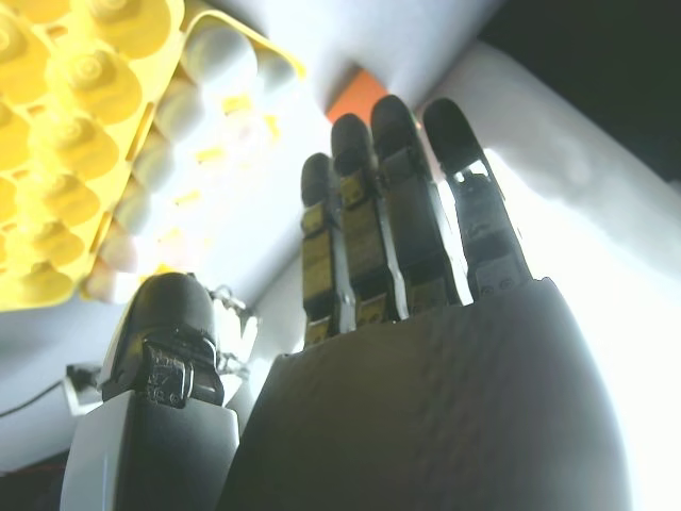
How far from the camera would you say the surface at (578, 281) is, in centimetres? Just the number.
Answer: 49.8
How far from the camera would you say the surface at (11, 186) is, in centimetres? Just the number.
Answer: 16.7
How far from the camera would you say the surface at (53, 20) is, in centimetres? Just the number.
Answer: 12.8
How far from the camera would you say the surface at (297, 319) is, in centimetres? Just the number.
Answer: 64.0
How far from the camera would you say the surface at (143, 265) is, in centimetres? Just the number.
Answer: 25.4
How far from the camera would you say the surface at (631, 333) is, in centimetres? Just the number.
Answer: 45.3
